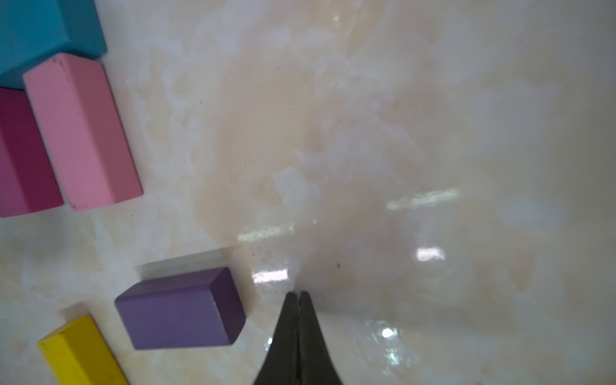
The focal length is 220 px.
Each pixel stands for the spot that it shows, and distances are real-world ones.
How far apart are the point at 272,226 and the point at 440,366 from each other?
88 mm

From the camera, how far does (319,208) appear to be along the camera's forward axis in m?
0.089

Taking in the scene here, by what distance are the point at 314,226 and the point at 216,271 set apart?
5.2 centimetres

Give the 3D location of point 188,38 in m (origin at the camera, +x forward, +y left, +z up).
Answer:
(0.089, 0.047, 0.056)

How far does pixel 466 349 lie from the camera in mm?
85

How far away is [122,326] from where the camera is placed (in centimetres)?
13.2

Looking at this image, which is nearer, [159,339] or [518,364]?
[518,364]

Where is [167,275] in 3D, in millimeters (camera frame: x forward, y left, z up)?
(116, 72, -45)

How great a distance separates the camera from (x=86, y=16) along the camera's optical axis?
9.1cm

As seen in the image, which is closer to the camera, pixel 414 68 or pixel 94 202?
pixel 414 68

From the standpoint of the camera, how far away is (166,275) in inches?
4.57

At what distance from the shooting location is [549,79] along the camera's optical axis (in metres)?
0.065

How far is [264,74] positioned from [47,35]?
0.089 metres

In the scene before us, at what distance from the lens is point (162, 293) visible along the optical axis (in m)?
0.098

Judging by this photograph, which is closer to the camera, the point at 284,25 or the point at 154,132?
the point at 284,25

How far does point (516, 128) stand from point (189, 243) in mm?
138

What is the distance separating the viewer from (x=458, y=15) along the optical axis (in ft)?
0.220
